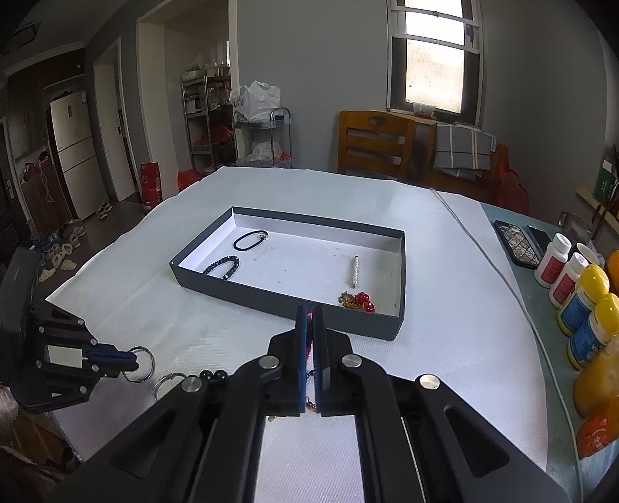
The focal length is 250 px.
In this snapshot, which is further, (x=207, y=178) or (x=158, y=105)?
(x=158, y=105)

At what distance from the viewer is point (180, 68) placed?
1.736 m

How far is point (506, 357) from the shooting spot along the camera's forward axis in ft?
0.669

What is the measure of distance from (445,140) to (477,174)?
0.224 metres

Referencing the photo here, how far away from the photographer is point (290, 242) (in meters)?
0.393

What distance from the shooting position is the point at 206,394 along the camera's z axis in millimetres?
63

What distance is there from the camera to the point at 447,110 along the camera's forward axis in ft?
3.357

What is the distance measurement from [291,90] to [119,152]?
106.58 inches

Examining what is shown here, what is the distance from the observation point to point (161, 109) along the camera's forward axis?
1786 mm

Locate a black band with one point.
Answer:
(250, 241)

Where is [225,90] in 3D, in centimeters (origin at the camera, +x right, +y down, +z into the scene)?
(-88.6, -171.5, 210.1)

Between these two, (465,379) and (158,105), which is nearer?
(465,379)

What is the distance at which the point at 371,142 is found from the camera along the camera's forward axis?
45.67 inches

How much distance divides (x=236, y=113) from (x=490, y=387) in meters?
1.501

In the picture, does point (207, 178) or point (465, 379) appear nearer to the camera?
point (465, 379)

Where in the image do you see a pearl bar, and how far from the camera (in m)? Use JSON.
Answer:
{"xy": [355, 270], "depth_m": 0.327}

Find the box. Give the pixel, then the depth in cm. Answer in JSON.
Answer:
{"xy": [285, 299], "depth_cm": 25.1}

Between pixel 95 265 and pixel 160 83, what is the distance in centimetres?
232.8

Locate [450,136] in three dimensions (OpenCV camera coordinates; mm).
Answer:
(663, -542, 929)

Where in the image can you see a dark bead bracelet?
(222, 266)

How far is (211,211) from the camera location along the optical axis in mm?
498
